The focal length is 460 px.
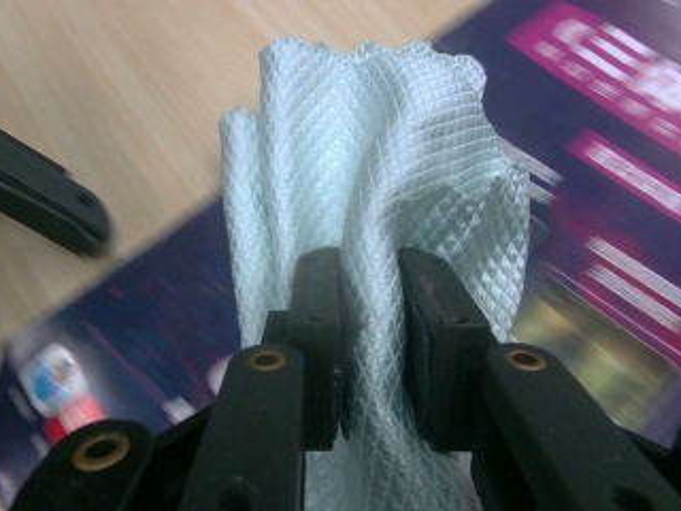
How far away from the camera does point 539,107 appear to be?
0.443 feet

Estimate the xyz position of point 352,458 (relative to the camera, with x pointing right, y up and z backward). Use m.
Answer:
(0.002, -0.035, -0.080)

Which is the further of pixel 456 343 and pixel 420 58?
pixel 420 58

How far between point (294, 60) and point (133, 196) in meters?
0.07

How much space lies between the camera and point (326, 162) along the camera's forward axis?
0.326ft

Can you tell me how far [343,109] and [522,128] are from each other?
2.33 inches

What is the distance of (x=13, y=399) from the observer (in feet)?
0.35

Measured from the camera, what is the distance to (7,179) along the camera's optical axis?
108 mm

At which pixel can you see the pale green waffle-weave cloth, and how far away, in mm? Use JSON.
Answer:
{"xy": [375, 173], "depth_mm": 91}

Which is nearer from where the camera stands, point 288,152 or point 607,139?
point 288,152

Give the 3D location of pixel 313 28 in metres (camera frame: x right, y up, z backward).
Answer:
(-0.010, 0.080, -0.163)

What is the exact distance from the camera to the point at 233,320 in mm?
110

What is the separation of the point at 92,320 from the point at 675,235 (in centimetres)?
14.9

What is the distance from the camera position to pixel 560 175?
5.01 inches

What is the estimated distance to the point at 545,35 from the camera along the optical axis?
0.471 feet

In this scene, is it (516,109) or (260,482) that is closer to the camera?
(260,482)

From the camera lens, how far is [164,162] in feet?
0.47

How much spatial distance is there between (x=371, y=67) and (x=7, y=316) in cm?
11.9
